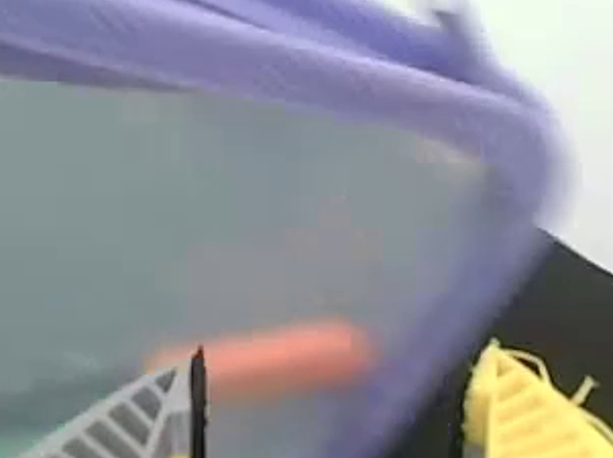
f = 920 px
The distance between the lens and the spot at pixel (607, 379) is 24.0in.
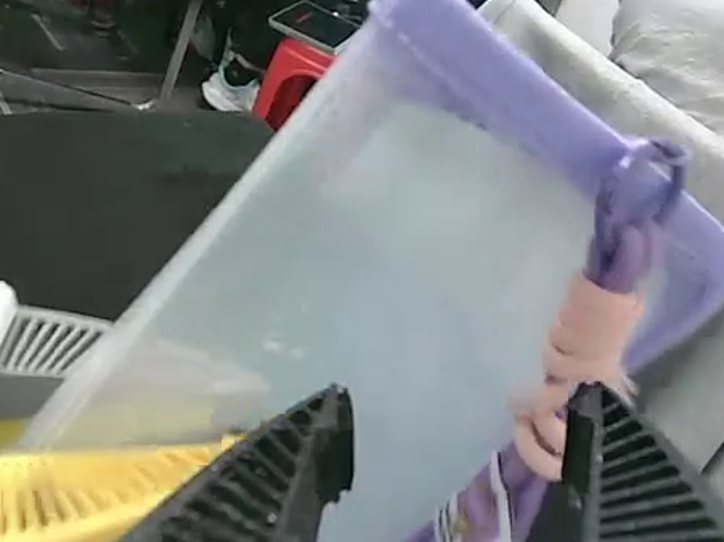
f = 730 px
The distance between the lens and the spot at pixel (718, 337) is 23.0in.
